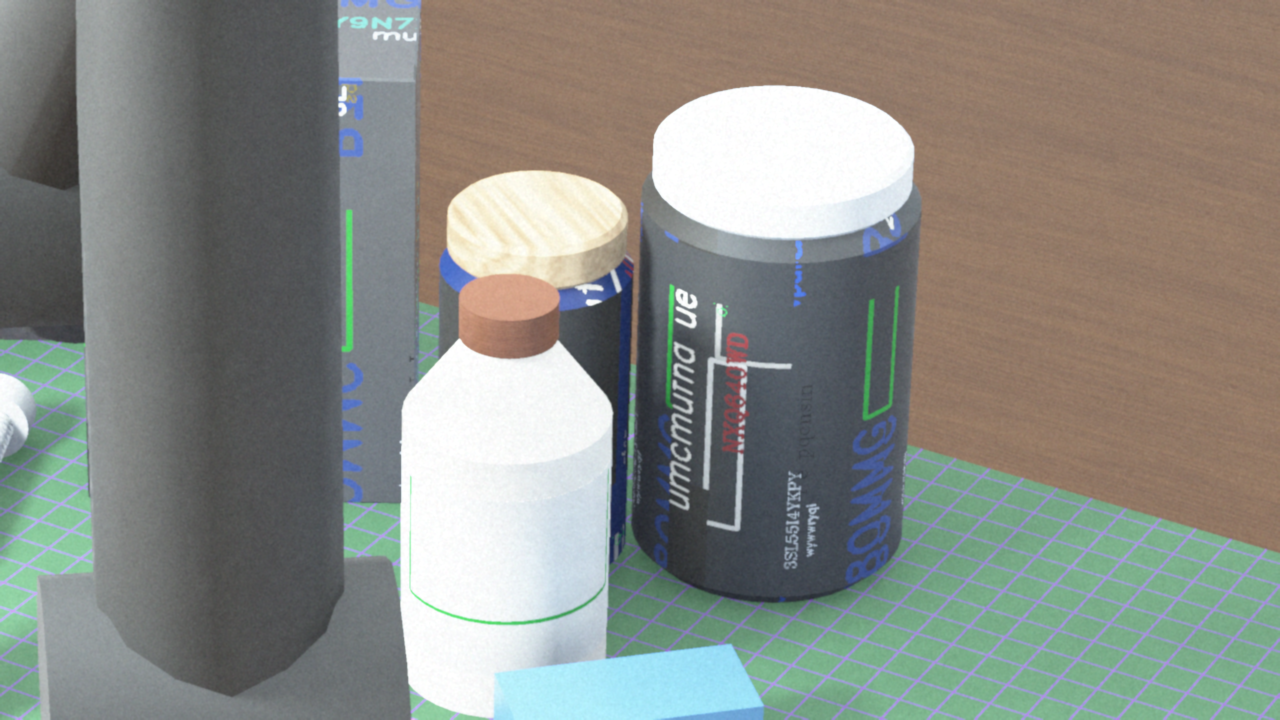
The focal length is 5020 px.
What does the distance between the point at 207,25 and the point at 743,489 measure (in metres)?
0.525

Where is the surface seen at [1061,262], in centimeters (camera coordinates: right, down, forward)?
(28.2, -6.5, 335.8)

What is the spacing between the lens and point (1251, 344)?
326.5cm

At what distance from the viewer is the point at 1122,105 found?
357.1 cm

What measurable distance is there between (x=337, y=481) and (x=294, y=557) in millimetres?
22

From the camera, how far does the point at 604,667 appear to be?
4.949ft

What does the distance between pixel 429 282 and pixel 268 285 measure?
86.86 inches

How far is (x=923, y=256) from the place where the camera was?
336.0 centimetres

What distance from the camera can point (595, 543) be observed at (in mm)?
1523

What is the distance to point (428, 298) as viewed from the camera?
10.792 ft

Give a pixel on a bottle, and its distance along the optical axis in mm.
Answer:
(503,501), 1498 mm

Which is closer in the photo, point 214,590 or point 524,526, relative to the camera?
point 214,590

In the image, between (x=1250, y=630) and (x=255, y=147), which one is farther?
(x=1250, y=630)

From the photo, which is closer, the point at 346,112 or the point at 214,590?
the point at 214,590

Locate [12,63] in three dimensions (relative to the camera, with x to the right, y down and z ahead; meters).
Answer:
(-0.139, -0.066, 1.113)

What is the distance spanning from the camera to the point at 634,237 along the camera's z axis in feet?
11.066

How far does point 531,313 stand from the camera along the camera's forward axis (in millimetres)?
1491

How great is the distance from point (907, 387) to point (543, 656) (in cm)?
15.3
